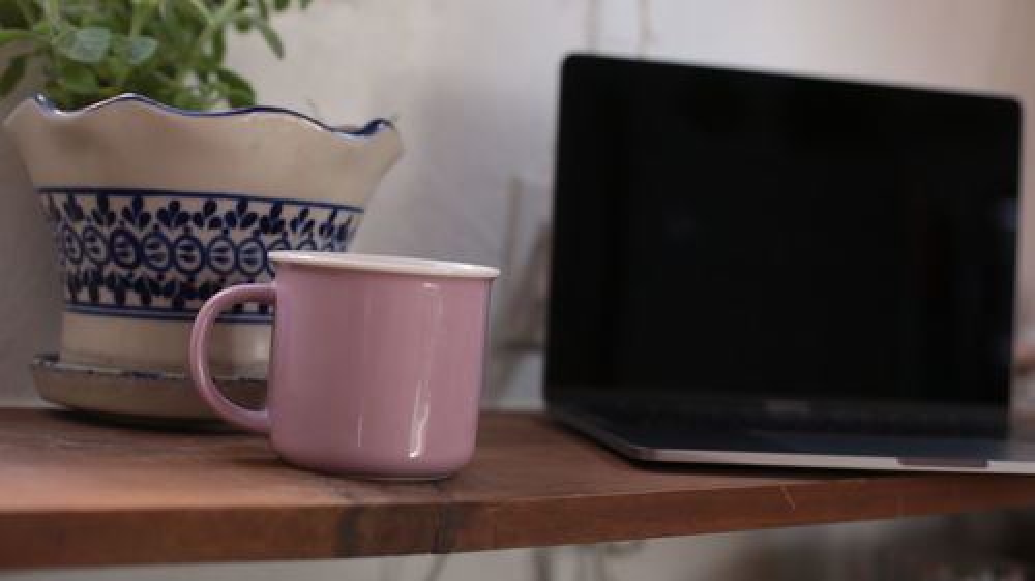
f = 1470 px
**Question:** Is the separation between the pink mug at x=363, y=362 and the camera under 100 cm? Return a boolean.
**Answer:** True

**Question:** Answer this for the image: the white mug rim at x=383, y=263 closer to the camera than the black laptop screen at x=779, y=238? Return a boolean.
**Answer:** True

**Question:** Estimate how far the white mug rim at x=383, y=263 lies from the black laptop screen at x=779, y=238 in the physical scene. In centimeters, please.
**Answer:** Estimated: 36.7 cm.

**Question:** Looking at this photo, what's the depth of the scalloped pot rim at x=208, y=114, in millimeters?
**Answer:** Maybe 637 mm.

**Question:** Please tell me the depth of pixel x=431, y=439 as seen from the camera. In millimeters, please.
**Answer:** Roughly 585 mm from the viewpoint.

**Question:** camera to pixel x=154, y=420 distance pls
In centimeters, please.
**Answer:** 66.5 cm, roughly.

